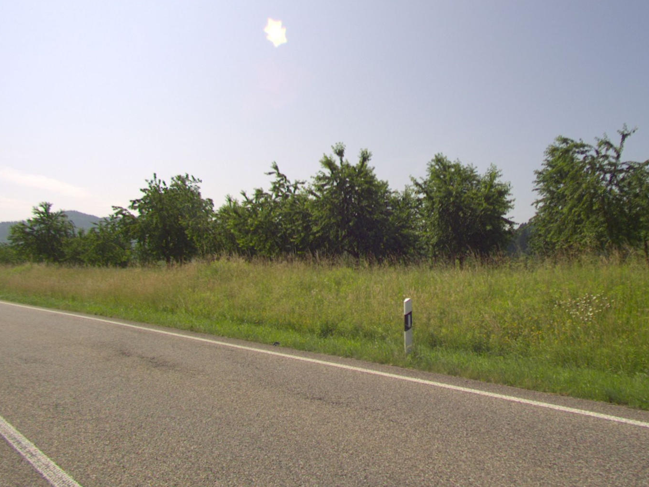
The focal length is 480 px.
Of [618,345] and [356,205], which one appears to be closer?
[618,345]

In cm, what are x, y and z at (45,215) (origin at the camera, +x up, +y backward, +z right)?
(299, -5759, -3144)

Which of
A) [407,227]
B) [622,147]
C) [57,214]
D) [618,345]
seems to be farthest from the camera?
[57,214]

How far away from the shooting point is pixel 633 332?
703 cm

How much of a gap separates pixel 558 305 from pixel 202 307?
34.0 feet

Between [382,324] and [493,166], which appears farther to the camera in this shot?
[493,166]

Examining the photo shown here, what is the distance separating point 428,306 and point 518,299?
5.84 feet

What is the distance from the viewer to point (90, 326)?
12138 mm

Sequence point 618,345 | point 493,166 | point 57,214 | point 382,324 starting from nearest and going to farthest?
point 618,345 → point 382,324 → point 493,166 → point 57,214

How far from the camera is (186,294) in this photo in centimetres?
1744

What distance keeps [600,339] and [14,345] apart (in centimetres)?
1038

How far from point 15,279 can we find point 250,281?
86.2 ft

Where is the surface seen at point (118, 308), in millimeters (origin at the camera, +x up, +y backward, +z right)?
(-2131, -16741, -6878)

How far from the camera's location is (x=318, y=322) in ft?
36.4

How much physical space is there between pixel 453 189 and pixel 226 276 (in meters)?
10.6

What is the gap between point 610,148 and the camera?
61.5 feet

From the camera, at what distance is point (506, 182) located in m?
21.9

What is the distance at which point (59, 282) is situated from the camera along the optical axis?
83.5ft

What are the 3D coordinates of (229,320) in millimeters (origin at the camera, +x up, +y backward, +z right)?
(-2056, -13385, -2566)

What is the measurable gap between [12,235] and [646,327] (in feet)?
210

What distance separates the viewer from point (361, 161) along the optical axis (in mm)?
27613

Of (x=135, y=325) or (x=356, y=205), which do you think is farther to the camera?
(x=356, y=205)

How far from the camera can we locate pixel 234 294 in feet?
48.3
